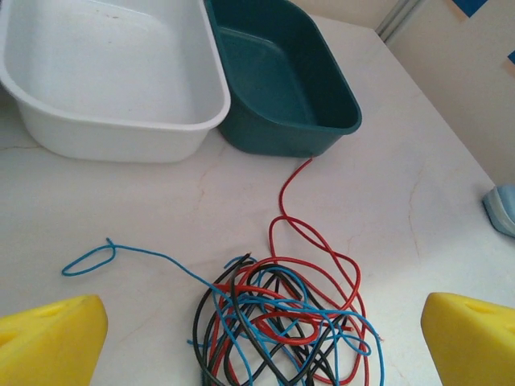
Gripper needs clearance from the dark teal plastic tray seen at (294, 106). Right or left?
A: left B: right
A: left
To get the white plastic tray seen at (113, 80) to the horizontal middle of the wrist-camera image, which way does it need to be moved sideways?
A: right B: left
A: right
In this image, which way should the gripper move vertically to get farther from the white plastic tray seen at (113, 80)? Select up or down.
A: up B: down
B: down
